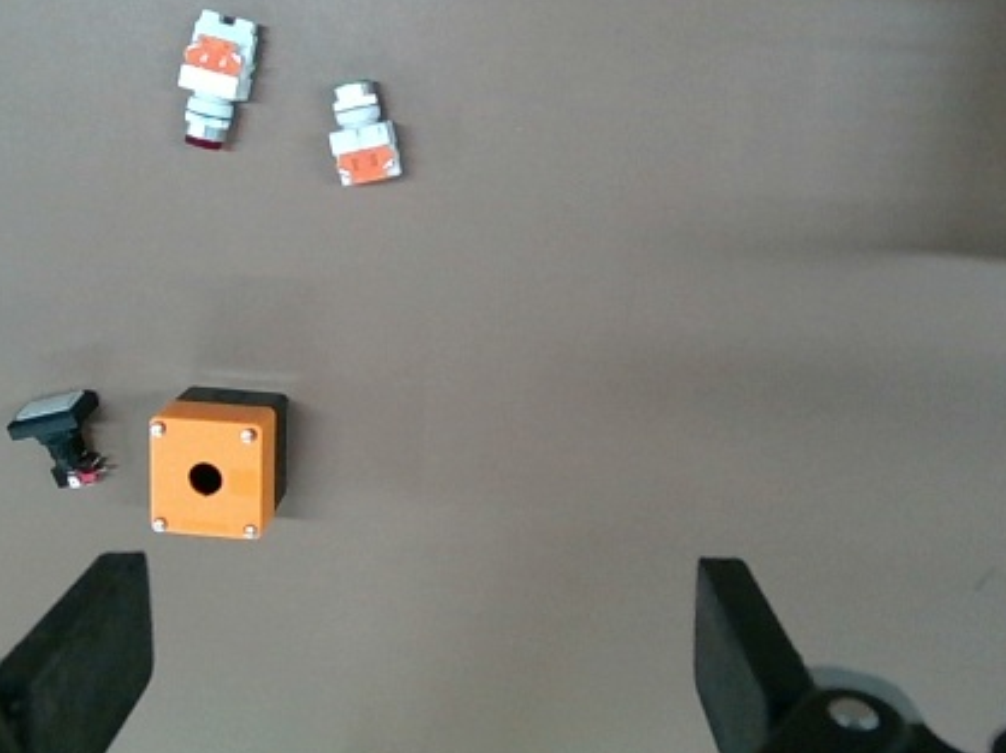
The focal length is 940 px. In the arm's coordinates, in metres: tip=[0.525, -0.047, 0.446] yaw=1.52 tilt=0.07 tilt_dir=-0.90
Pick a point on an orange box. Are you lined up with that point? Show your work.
Orange box: pixel (220, 439)
Going straight down, the gripper lands at: (503, 261)
Offset right in the image ≈ -0.175 m
Offset up in the image ≈ -0.102 m
Image right, in the arm's axes = (cos(yaw), sin(yaw)) = (cos(1.52), sin(1.52)) = (0.051, 0.999)
Image up, in the arm's axes = (-sin(yaw), cos(yaw)) = (-0.999, 0.051)
Move = offset right × image right + offset up × image up = -0.175 × (0.051, 0.999) + (-0.102) × (-0.999, 0.051) = (0.093, -0.180) m
Target = tip + move = (0.525, -0.047) + (0.093, -0.180) = (0.618, -0.227) m
Length of the move = √(0.093² + (-0.180)²) = 0.203 m
Lined up (within 0.02 m)? 0.203 ≥ 0.02, so no
